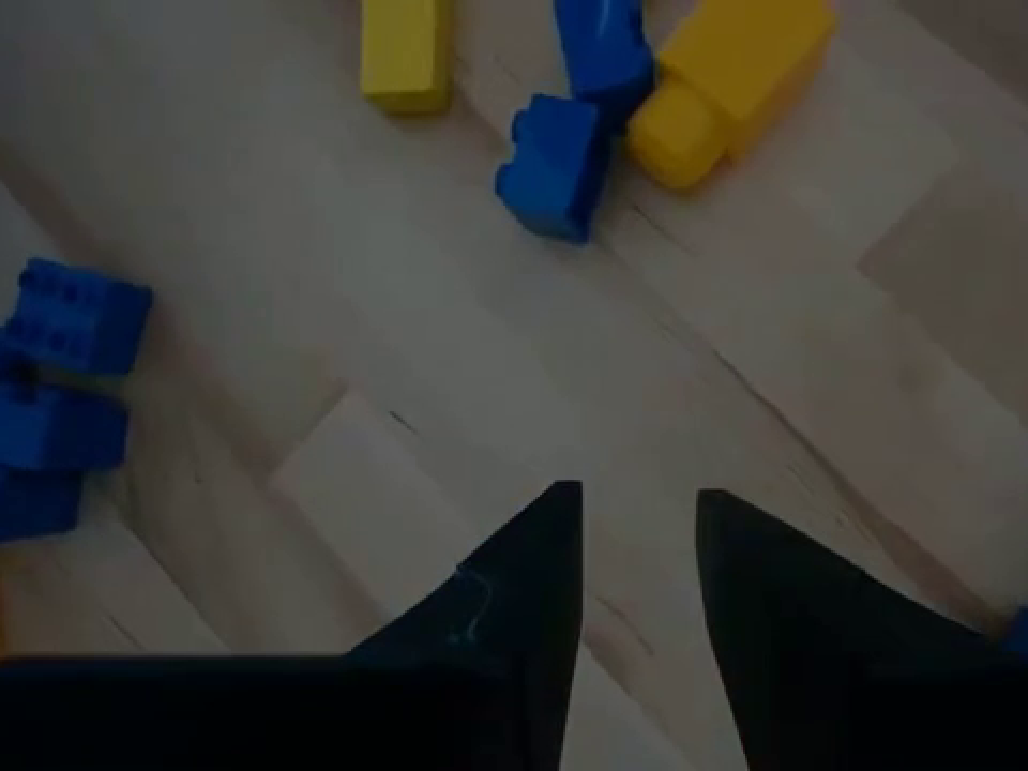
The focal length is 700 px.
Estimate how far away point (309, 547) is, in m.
0.23
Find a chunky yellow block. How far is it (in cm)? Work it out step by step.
Pixel: (414, 35)
Endpoints: (363, 56), (450, 56)
Span in the image = 450 - 363 = 87 px
Real span ≈ 2.7 cm
Depth = focal length * real span / span in the image = 700 * 2.7 / 87 = 21.7 cm
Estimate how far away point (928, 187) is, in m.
0.20
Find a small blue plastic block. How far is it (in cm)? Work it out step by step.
Pixel: (76, 322)
Endpoints: (63, 366), (91, 269)
Span in the image = sqrt((91 - 63)^2 + (366 - 269)^2) = 101 px
Real span ≈ 3.3 cm
Depth = focal length * real span / span in the image = 700 * 3.3 / 101 = 22.9 cm
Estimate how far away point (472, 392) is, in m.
0.22
